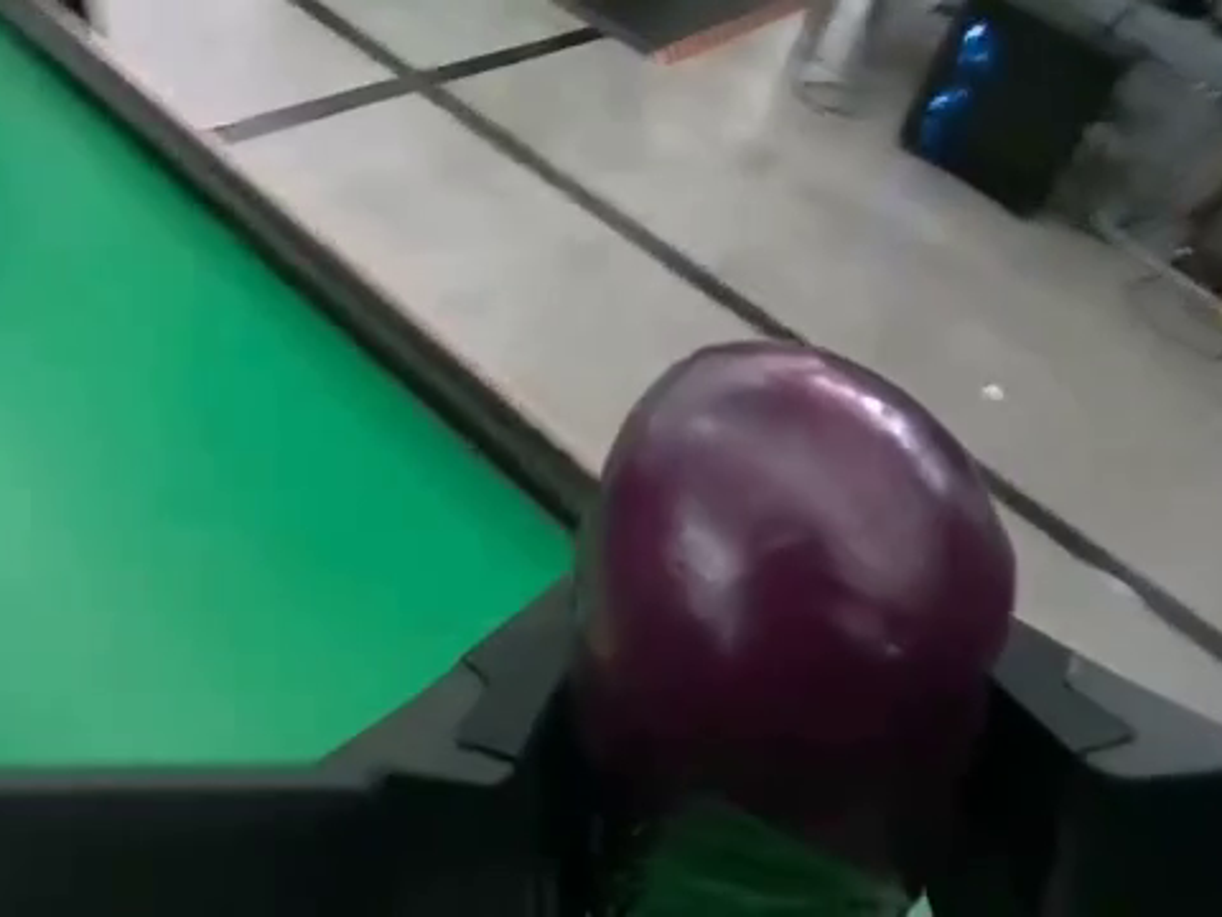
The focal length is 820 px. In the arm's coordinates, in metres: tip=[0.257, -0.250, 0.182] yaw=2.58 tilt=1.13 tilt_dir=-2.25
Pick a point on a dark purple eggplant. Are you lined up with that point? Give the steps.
Dark purple eggplant: pixel (795, 564)
Where the gripper would land if lowered vertically: (719, 599)
Error right in the image: about -0.008 m, ignoring height (the point only appears right of the landing spot because of the viewpoint)
Error up in the image: about -0.024 m, ignoring height (the point only appears above the landing spot because of the viewpoint)
Image right, in the arm's axes = (cos(yaw), sin(yaw)) = (cos(2.58), sin(2.58)) = (-0.846, 0.533)
Image up, in the arm's axes = (-sin(yaw), cos(yaw)) = (-0.533, -0.846)
Move = error right * image right + error up * image up = -0.008 * (-0.846, 0.533) + (-0.024) * (-0.533, -0.846) = (0.020, 0.016) m
New position = tip + move = (0.257, -0.250) + (0.020, 0.016) = (0.277, -0.234) m
Distance to move = sqrt(0.020^2 + 0.016^2) = 0.026 m
Lined up (within 0.02 m)? 0.026 >= 0.02, so no
